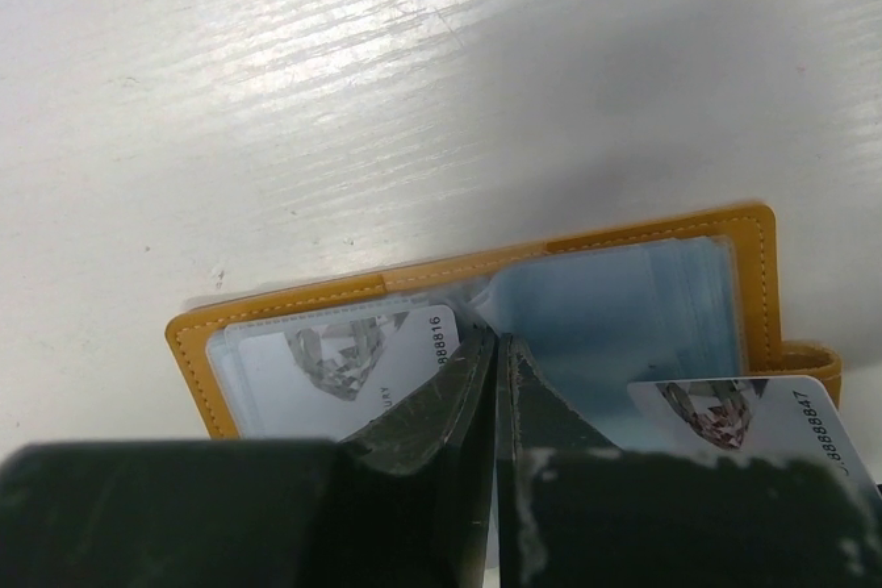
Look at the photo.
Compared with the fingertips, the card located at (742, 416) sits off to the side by 5.9 cm right.
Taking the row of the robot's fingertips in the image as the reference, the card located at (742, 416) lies below it.
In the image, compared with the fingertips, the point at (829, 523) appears lower.
